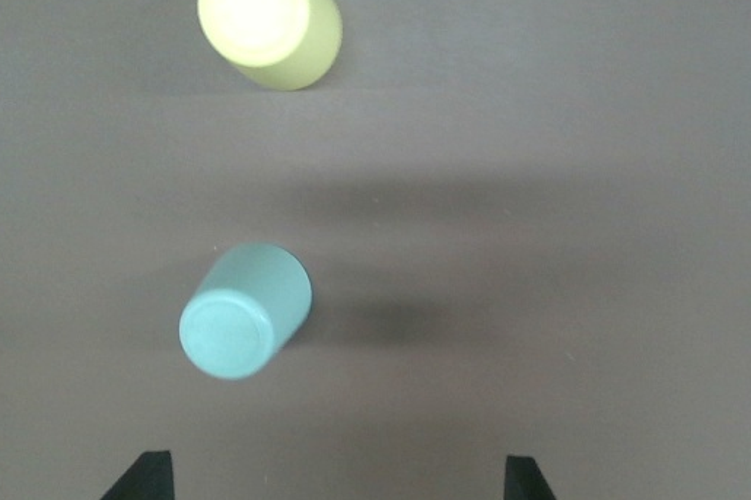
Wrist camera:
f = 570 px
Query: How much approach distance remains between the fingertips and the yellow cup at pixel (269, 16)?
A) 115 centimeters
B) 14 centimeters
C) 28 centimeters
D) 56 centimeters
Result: B
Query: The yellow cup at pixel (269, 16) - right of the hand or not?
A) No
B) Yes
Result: A
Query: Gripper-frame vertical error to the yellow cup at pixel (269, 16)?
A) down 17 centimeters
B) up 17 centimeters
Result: B
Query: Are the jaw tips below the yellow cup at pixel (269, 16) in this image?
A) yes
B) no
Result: A
